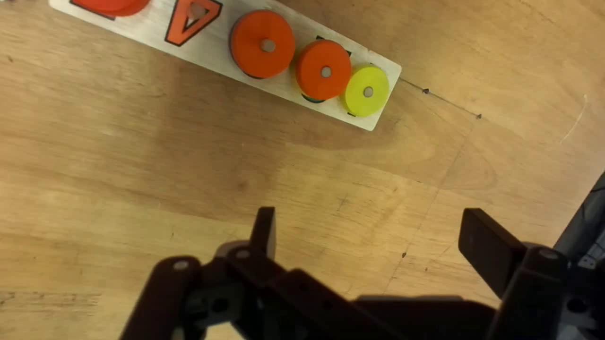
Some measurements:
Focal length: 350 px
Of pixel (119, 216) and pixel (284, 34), pixel (284, 34) is higher.
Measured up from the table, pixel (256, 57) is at three centimetres.
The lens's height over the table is twenty-four centimetres.
